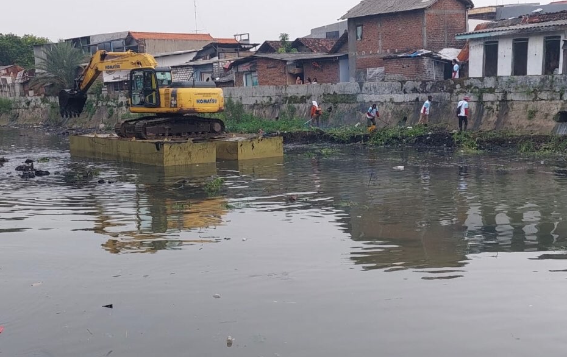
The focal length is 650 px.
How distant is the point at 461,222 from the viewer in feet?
35.6

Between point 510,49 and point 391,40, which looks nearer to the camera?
point 510,49

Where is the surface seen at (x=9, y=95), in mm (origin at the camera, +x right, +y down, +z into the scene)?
(-22493, -6829, 52727)

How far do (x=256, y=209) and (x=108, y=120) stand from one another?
30247 mm

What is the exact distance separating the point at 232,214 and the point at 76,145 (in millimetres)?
15453

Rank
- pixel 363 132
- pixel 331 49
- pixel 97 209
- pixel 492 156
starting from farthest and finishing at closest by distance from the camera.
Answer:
pixel 331 49 → pixel 363 132 → pixel 492 156 → pixel 97 209

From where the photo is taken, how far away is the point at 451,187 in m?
14.7

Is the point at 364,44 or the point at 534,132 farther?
the point at 364,44

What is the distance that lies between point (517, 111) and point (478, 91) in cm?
187

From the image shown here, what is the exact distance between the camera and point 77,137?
83.4 ft

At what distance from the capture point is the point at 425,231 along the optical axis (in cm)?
1021

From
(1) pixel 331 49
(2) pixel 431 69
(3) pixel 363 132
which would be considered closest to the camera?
(3) pixel 363 132

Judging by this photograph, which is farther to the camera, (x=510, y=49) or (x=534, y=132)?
(x=510, y=49)

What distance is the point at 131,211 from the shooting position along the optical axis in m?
12.6

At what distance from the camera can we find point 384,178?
1666 centimetres

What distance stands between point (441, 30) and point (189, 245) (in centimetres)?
2958

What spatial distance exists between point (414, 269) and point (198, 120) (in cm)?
1619

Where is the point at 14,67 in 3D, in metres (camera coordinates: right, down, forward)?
(-22.58, -9.30, 53.96)

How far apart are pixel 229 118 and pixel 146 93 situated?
12.6m

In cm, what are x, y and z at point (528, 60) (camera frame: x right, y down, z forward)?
(1084, -524, 2849)

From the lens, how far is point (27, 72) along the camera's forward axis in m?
52.9

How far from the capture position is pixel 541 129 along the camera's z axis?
887 inches

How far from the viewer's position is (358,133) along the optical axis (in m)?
26.5
